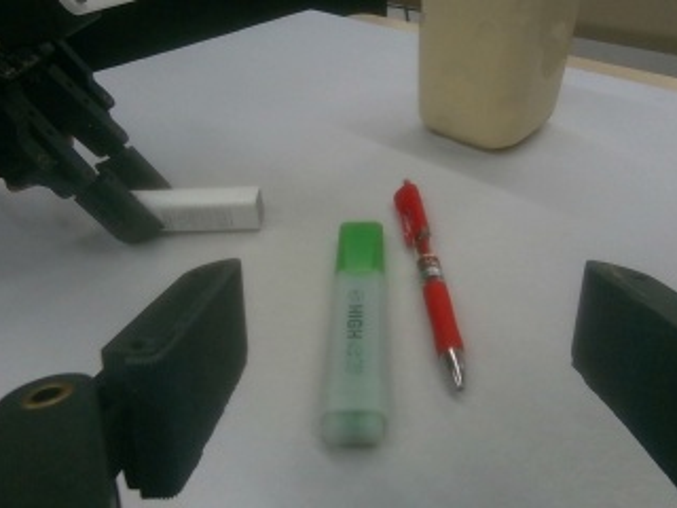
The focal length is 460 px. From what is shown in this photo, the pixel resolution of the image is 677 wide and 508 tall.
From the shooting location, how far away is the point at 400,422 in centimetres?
17.3

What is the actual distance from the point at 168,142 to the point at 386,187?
0.594 ft

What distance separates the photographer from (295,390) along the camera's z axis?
0.19 meters

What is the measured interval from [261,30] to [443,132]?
1.170 ft

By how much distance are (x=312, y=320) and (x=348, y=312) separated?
0.079 ft

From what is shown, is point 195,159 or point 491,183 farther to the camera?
point 195,159

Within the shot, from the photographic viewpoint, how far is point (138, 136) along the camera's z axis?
37.6cm

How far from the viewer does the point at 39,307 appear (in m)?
0.24

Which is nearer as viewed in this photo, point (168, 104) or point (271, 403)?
point (271, 403)

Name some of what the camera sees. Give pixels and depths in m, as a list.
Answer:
- highlighter [356,322]: 0.193 m

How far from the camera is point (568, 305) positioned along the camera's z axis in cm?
20.9

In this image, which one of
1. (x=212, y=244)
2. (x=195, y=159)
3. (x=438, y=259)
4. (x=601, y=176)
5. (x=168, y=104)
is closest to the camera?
(x=438, y=259)

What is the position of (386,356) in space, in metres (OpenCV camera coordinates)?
(0.020, 0.042, 0.186)

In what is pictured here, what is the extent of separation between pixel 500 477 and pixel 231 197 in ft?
0.63

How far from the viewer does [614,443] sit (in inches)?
6.26

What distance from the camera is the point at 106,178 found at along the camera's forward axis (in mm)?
240

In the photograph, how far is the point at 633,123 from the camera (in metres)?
0.34

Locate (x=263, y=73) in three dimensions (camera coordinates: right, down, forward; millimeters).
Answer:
(-75, -182, 467)
